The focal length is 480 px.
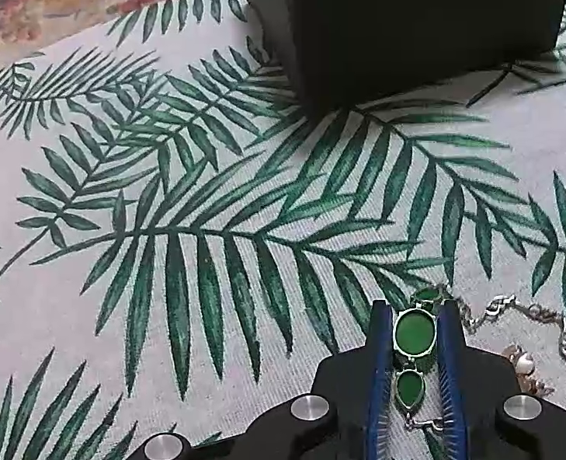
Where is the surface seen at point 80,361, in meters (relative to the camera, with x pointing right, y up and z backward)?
(-0.070, -0.043, -0.146)

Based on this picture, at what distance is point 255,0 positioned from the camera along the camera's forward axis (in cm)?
23.1

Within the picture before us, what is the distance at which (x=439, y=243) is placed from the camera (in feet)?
0.480

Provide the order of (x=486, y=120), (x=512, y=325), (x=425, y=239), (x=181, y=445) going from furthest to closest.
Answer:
1. (x=486, y=120)
2. (x=425, y=239)
3. (x=512, y=325)
4. (x=181, y=445)

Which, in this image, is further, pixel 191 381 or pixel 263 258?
pixel 263 258

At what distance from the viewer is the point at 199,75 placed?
226 millimetres

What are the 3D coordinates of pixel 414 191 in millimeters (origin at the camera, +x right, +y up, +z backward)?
(45, 13, -160)

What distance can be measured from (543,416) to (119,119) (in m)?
0.212

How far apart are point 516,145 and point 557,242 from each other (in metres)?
0.046

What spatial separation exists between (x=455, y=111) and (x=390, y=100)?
0.090 ft

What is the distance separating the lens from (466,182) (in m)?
0.158

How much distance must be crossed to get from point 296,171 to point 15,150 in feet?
0.523

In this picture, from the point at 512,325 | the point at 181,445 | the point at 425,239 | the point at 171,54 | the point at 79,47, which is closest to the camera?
the point at 181,445

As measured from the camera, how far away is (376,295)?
0.459ft

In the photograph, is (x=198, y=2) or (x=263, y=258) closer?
(x=263, y=258)

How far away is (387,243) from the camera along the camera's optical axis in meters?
0.150

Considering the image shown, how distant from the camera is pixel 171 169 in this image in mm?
190

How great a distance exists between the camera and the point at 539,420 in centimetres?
6.9

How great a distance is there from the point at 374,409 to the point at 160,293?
94 mm

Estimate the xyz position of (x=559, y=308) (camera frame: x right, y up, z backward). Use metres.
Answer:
(0.080, -0.025, -0.123)

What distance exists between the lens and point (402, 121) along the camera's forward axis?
0.182 meters

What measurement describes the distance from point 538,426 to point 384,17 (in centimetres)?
14.5

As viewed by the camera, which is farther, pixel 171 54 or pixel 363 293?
pixel 171 54
